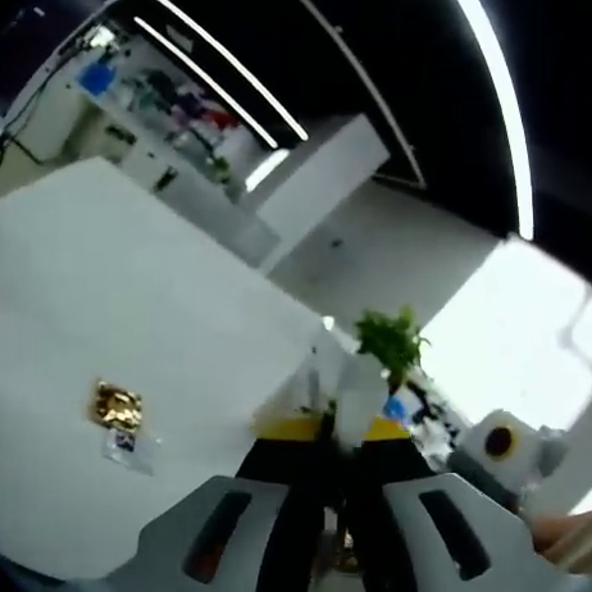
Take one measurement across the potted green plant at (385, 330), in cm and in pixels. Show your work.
Real span ≈ 31.2 cm
Endpoints: (369, 310), (412, 365)
Span in pixels = √((412 - 369)² + (365 - 310)²) = 70 px
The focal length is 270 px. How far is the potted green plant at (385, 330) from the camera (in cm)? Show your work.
Depth = focal length × real span / span in pixels = 270 × 31.2 / 70 = 120.3 cm
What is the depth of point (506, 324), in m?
2.058
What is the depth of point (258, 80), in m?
3.512
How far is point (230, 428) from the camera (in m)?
0.367
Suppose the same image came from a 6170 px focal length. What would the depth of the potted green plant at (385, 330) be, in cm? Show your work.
Depth = focal length × real span / span in pixels = 6170 × 31.2 / 70 = 2750.1 cm
